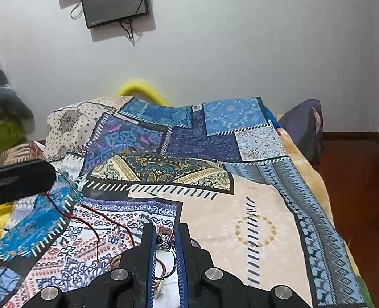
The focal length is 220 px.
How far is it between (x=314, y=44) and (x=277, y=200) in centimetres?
141.8

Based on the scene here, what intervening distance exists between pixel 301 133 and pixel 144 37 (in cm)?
112.6

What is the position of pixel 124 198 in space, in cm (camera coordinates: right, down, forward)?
(-10.0, 6.7, 33.1)

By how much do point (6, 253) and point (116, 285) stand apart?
33.2cm

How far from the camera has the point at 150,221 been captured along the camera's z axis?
299mm

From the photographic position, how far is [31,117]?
150.1 cm

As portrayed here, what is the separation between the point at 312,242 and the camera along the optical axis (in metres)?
0.241

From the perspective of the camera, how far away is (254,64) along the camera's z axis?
133.3cm

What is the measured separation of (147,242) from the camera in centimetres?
9.6

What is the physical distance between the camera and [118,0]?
105.8 centimetres

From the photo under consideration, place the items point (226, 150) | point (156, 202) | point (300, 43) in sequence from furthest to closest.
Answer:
point (300, 43) → point (226, 150) → point (156, 202)

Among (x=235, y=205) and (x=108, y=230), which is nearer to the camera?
(x=108, y=230)

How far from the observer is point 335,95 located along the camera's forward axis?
1.401m

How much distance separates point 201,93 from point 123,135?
0.945 metres

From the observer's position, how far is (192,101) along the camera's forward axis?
1.475 metres

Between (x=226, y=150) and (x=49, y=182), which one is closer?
(x=49, y=182)

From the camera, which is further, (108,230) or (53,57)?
(53,57)

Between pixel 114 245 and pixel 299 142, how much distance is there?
4.166ft

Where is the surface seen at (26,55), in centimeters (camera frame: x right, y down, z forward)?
(-118.3, -78.5, 123.9)

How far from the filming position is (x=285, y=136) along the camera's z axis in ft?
2.041

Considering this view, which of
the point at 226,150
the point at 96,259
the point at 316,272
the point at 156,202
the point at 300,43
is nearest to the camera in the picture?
the point at 316,272

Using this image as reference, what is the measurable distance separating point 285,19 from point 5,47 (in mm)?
2028

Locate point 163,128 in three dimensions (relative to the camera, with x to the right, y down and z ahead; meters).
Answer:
(-0.086, -0.085, 0.739)
